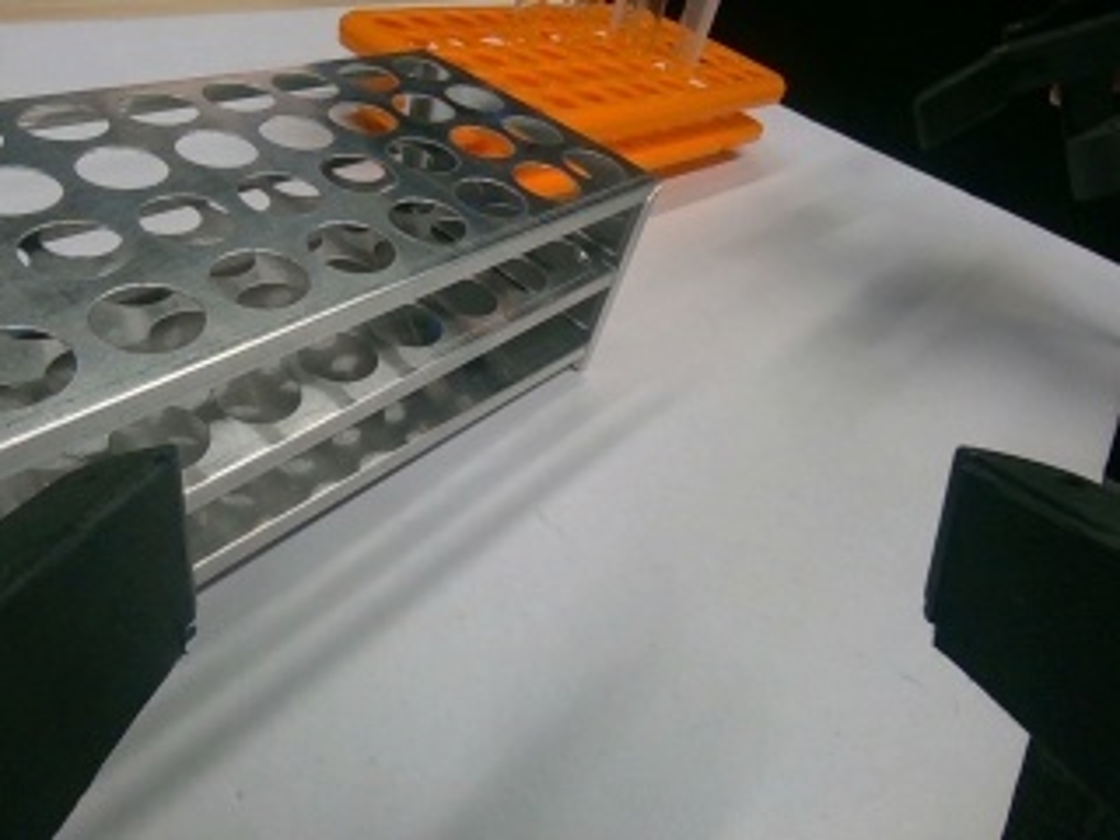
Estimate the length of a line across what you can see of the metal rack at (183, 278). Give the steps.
Real span ~ 12.5 cm
Opposite edges: (161, 87), (218, 577)
Apparent span = sqrt((218 - 161)**2 + (577 - 87)**2) = 493 px
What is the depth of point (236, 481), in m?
0.155
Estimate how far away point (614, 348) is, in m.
0.290
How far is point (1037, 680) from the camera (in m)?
0.073
